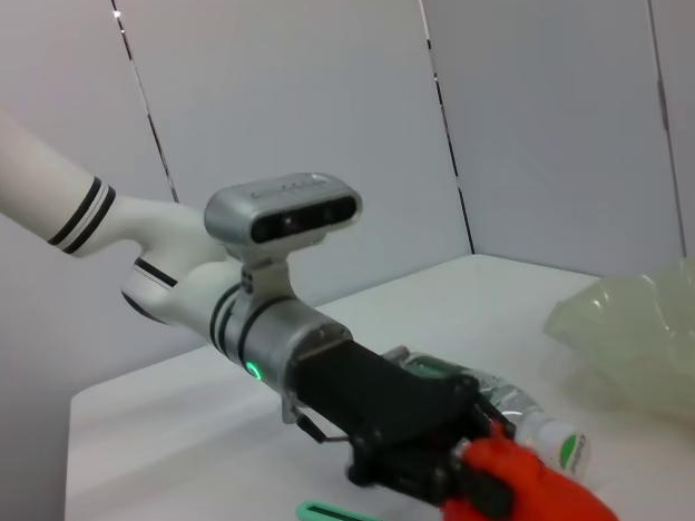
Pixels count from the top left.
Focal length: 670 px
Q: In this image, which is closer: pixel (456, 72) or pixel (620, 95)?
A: pixel (620, 95)
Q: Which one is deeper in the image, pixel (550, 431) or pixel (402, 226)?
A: pixel (402, 226)
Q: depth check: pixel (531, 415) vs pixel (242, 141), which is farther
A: pixel (242, 141)
